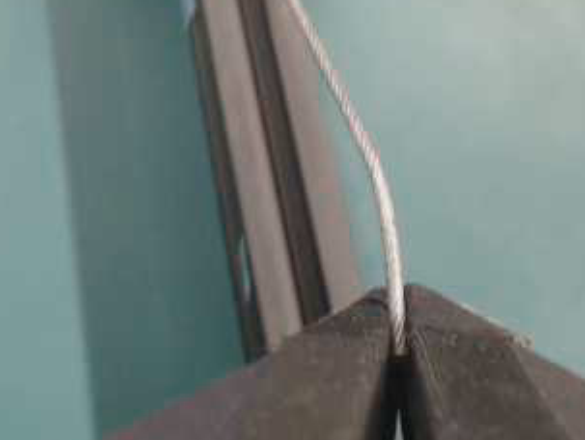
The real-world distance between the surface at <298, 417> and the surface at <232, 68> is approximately 14.3 centimetres.
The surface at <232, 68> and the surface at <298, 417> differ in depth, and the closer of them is the surface at <298, 417>.
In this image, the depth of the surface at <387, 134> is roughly 28.7 centimetres.
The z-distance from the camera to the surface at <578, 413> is 11.0 centimetres.
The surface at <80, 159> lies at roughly 26.8 centimetres from the camera.
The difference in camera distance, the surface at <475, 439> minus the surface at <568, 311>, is -16.4 centimetres.
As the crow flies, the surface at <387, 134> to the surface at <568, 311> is 5.9 centimetres.
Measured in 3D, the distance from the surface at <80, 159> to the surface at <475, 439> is 17.8 centimetres.
